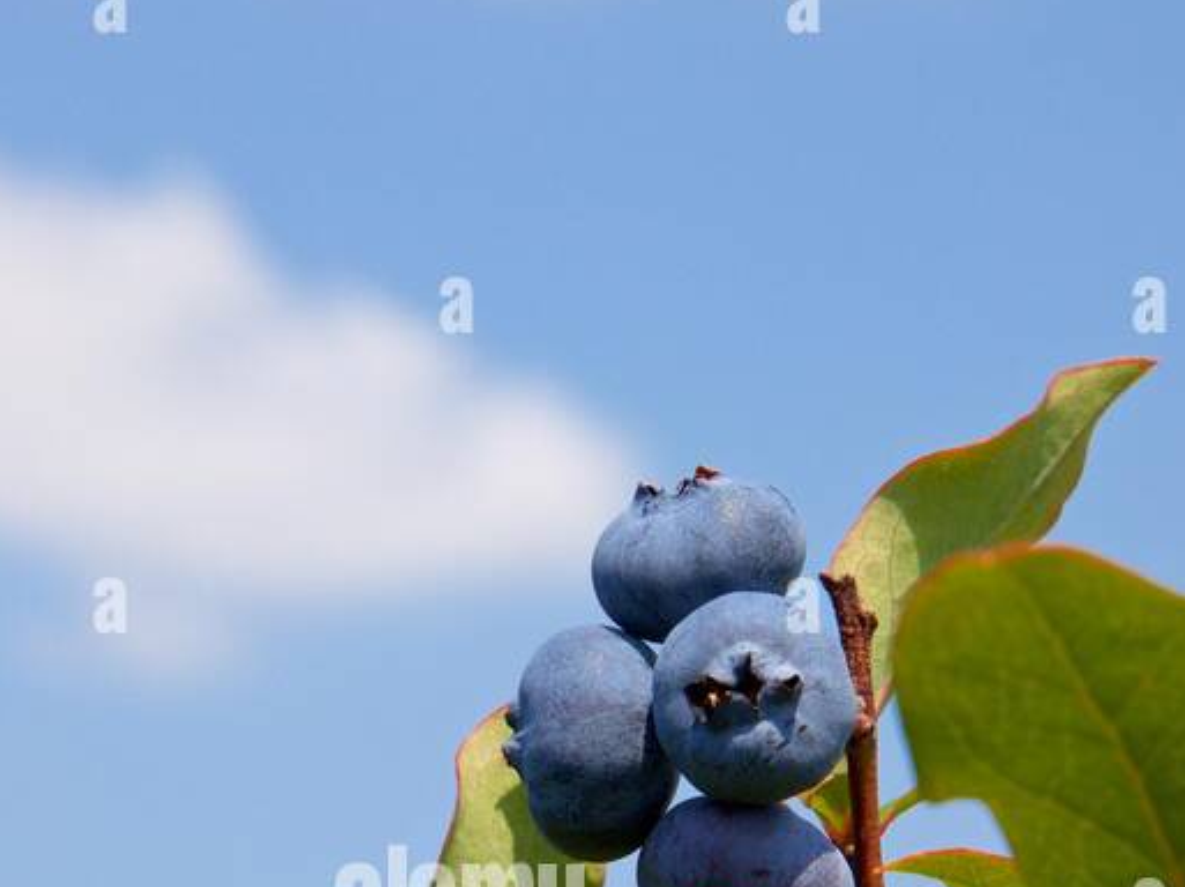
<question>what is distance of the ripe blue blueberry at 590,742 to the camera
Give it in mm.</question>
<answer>around 283mm</answer>
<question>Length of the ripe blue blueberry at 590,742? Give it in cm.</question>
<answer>around 1.6cm</answer>
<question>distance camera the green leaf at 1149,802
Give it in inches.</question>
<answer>around 9.0in</answer>
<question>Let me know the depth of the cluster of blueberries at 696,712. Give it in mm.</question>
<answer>around 272mm</answer>
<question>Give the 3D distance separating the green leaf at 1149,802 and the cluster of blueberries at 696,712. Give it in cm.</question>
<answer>around 5.0cm</answer>
